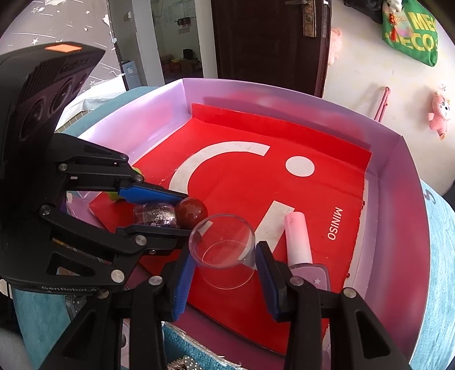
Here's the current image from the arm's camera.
Relative to the camera, the surface at (x=345, y=226) is deeper than the surface at (x=186, y=241) by 2 cm.
The straight-line distance between the surface at (x=345, y=226) and the surface at (x=333, y=265) is 4 cm.
The depth at the surface at (x=246, y=283) is 11 cm.
